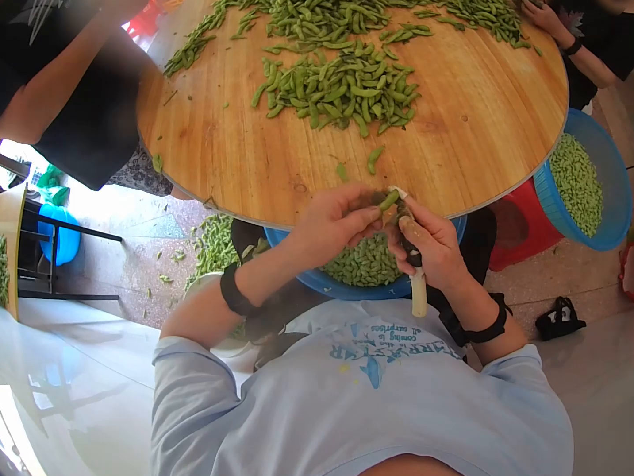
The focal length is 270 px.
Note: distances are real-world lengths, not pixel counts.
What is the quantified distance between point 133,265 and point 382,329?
1.516 metres

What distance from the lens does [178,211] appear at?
129.5 centimetres

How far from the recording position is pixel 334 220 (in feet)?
0.930

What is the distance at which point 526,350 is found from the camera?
270 millimetres

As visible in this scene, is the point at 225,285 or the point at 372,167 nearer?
the point at 225,285

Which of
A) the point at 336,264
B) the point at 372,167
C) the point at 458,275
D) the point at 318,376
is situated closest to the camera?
the point at 318,376

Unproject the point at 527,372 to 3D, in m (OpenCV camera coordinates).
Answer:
(0.260, 0.178, 0.235)

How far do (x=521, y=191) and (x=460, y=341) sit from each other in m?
0.533

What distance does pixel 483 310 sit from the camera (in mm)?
293

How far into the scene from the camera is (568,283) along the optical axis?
0.882 m

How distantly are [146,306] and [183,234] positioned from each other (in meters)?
0.480

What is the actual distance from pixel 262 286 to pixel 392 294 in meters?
0.256

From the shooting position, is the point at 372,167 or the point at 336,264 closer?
the point at 372,167

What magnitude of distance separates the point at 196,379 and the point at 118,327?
1559 mm

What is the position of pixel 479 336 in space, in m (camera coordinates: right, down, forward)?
(0.230, 0.147, 0.324)

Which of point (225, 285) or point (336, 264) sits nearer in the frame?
point (225, 285)

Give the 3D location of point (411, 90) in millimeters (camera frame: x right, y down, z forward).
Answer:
(153, -242, 379)

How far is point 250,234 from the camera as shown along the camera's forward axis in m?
0.588

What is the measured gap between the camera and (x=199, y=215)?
127.4 centimetres

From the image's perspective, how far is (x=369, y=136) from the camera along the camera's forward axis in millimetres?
394

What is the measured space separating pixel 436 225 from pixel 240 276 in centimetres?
23.1

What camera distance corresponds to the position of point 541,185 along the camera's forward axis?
0.502 m

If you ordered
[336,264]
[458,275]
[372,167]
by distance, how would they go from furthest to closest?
[336,264], [372,167], [458,275]
